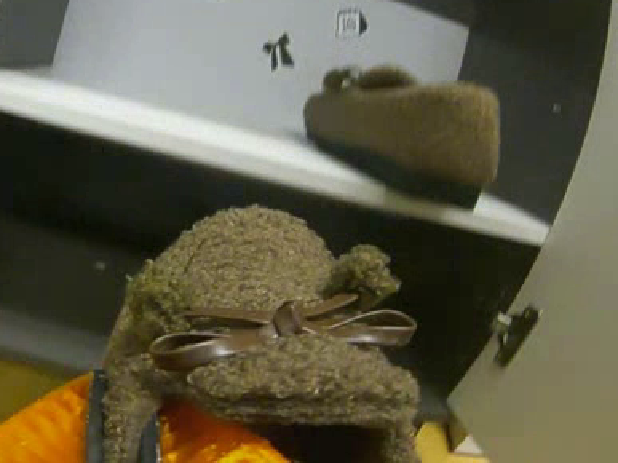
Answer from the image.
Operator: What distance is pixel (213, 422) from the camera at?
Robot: 11.4 centimeters
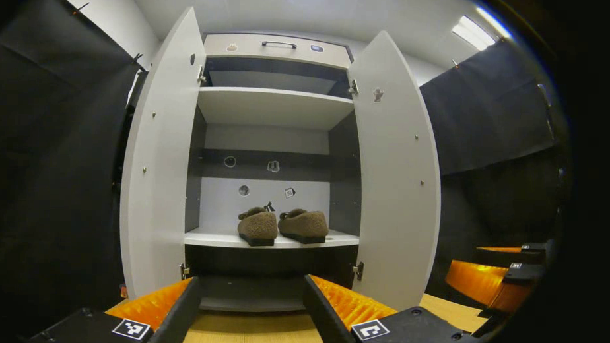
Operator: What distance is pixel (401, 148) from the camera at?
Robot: 40.3 centimeters
